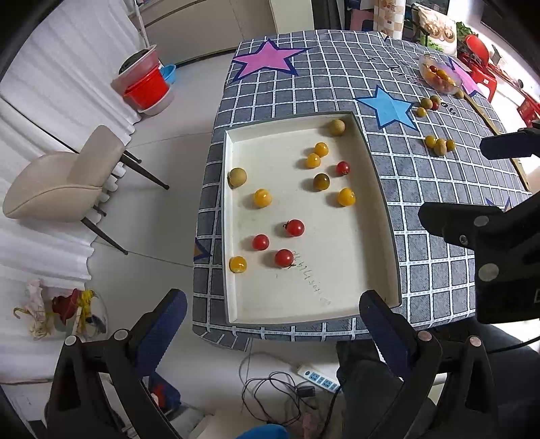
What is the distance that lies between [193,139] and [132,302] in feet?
3.300

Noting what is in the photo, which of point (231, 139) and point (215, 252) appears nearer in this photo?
point (215, 252)

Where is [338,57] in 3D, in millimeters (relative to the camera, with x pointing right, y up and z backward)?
(163, 428, -364)

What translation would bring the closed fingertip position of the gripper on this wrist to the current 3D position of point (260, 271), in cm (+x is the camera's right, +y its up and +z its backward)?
(-1.5, -1.9, -13.8)

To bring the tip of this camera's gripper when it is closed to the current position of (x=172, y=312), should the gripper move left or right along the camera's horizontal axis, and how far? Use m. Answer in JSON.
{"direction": "left", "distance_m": 0.049}

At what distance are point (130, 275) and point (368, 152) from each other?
1.223 metres

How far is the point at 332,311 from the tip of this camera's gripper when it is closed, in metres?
0.149

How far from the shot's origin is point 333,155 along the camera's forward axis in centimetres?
29.3

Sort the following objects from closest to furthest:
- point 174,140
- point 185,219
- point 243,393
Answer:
point 243,393, point 185,219, point 174,140

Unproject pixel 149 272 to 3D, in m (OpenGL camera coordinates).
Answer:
(-0.637, -0.220, -0.935)

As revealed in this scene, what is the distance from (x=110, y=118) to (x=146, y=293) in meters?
1.271

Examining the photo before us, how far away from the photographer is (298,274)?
0.847 ft

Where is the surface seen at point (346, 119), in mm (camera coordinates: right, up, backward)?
(121, 179, -287)

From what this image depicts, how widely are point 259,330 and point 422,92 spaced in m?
0.573

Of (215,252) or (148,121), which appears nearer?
(215,252)

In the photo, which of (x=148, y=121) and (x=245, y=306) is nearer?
(x=245, y=306)

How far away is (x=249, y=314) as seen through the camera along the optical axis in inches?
10.12

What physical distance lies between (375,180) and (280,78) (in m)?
0.315

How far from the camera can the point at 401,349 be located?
0.060 m

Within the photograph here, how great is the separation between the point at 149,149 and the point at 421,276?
1541 mm

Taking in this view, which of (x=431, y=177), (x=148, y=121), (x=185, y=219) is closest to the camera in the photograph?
(x=431, y=177)

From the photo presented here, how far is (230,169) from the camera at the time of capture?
1.022 feet

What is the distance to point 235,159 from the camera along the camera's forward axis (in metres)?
0.324

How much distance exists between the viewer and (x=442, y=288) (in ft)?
0.706

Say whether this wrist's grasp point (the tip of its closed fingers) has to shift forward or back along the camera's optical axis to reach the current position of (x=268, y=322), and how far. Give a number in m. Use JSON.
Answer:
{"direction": "forward", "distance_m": 0.100}

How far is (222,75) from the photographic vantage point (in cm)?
125.3

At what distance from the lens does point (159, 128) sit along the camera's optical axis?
120.7 centimetres
